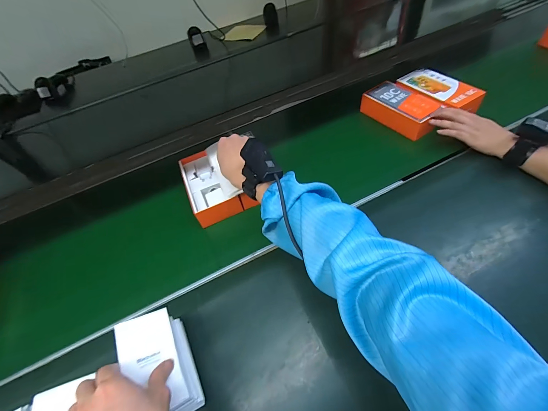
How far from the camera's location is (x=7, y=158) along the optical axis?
98.1 centimetres

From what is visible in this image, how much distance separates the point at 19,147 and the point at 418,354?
1.344 m

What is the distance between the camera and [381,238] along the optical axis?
10.43 inches

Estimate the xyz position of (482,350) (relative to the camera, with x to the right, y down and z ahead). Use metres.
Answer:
(0.138, 0.096, 0.170)

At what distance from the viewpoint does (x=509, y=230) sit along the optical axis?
0.470 m

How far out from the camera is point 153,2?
50.19 inches

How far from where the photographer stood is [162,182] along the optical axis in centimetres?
128.7

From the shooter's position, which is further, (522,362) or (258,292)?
(258,292)

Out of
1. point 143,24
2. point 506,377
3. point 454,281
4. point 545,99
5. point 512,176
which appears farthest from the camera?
point 143,24

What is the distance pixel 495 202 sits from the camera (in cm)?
51.0

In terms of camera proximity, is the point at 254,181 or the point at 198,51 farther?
the point at 198,51

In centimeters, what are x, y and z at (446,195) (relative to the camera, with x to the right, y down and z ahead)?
(35.2, -2.1, 52.6)

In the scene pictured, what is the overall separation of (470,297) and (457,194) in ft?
1.291

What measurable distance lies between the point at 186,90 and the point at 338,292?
4.277 ft

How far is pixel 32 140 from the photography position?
0.983m

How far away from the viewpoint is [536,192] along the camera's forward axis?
502 mm

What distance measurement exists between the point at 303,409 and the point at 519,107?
3.919 ft

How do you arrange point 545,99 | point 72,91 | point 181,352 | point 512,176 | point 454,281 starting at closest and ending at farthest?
point 454,281 < point 181,352 < point 512,176 < point 545,99 < point 72,91

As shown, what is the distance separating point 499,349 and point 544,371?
23 millimetres

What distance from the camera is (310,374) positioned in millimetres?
378

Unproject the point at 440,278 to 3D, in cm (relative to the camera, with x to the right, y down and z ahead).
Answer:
(13.6, 6.0, 21.1)

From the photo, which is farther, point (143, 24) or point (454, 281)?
point (143, 24)

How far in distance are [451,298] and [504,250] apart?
347mm
